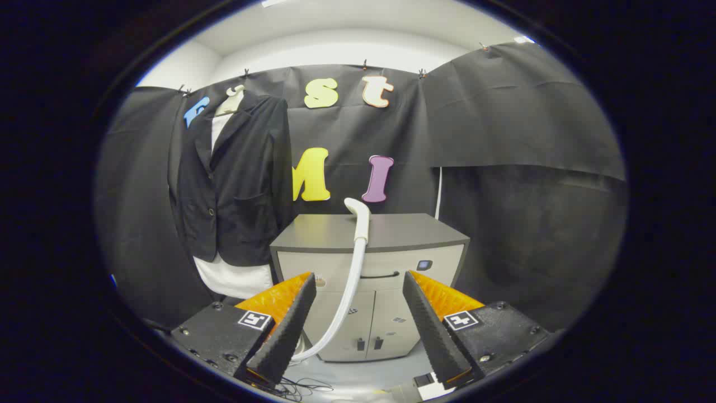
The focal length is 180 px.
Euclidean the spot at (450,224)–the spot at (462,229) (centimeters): 6
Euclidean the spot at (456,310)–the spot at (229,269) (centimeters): 57
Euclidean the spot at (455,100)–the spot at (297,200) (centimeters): 75
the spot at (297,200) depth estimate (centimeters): 60
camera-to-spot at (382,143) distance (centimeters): 60
